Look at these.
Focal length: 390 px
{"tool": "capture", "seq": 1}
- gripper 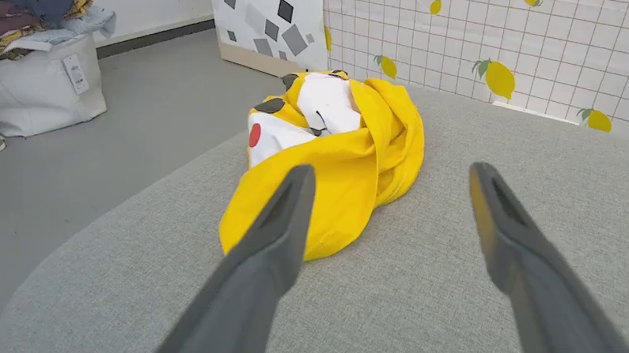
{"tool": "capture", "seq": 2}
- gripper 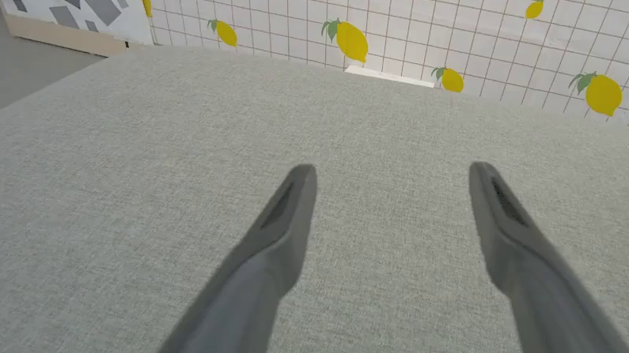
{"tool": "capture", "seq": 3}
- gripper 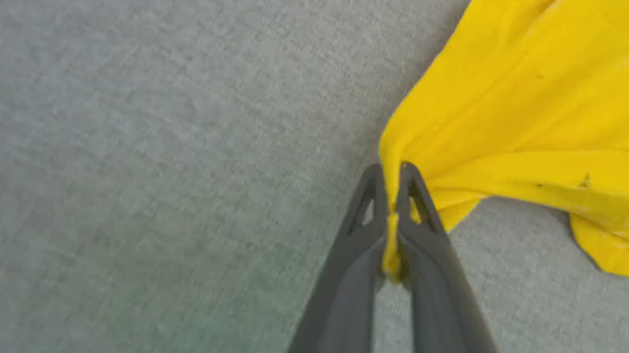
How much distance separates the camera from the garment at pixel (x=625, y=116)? Around 0.147 m
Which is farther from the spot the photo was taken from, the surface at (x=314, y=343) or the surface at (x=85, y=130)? The surface at (x=85, y=130)
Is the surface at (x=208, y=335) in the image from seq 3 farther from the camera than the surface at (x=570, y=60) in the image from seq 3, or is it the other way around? The surface at (x=570, y=60) in the image from seq 3
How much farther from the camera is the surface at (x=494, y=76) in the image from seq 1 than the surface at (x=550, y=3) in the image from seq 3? 0.776 m
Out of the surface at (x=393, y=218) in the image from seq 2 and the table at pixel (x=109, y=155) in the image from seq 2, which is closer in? The surface at (x=393, y=218) in the image from seq 2
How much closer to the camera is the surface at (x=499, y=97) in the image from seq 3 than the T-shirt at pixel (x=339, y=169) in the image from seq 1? 0.168 m
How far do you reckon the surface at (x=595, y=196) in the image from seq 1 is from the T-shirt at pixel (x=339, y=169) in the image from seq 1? Around 0.230 m
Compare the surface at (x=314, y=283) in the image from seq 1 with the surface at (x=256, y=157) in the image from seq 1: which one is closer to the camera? The surface at (x=314, y=283) in the image from seq 1
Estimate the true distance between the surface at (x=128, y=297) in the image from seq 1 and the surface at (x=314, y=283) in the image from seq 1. Around 0.132 m
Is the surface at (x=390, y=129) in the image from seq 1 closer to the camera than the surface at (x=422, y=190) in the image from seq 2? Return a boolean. False
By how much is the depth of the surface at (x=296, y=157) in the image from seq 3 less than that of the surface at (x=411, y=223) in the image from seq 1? 0.179 m
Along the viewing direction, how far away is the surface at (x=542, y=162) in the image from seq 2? Around 0.283 m
